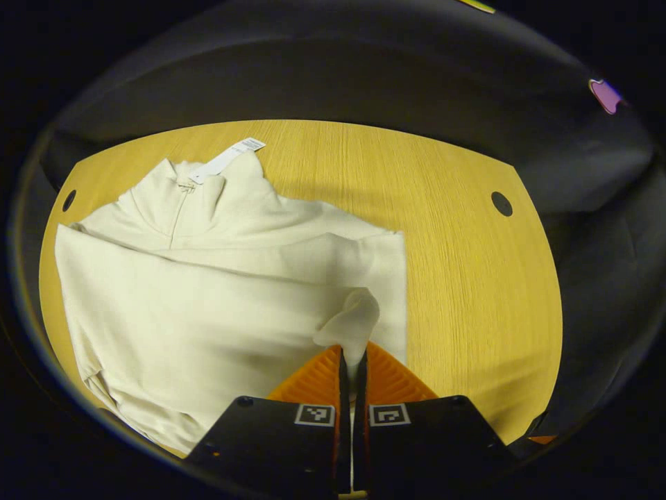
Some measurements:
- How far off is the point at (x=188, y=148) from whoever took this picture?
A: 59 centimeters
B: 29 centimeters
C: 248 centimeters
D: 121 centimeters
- B
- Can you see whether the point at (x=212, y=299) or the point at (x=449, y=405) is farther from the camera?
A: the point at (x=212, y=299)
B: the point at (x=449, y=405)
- A
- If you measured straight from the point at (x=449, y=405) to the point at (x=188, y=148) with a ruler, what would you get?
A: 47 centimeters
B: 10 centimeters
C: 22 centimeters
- A
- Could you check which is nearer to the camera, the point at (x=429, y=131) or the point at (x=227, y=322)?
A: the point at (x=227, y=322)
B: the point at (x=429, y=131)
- A
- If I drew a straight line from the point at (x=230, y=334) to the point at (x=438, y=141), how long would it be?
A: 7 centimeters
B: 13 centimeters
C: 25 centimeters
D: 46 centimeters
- D
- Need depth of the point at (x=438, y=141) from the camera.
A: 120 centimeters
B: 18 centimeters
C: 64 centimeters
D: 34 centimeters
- D
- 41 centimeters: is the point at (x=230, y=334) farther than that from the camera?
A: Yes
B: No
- B
